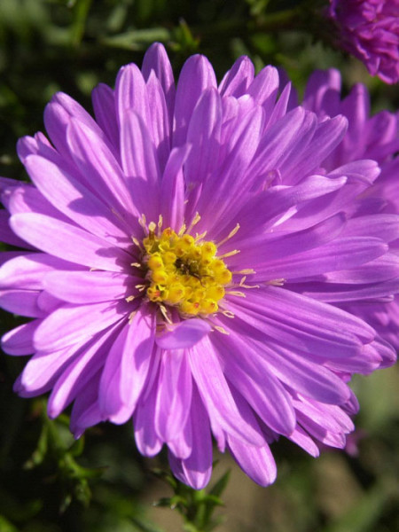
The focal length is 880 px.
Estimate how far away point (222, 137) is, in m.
0.084
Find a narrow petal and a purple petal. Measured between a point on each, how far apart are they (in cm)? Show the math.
Narrow petal: at (69, 242), depth ≈ 7.8 cm
Purple petal: at (127, 368), depth ≈ 7.7 cm
Gap in the image plane ≈ 1.2 cm
Depth gap = 7.8 − 7.7 = 0.1 cm
Total distance = √(gap in the image plane² + depth gap²) = √(1.2² + 0.1²) = 1.2 cm
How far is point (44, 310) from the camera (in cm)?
7.7
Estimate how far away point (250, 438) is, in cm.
7.8
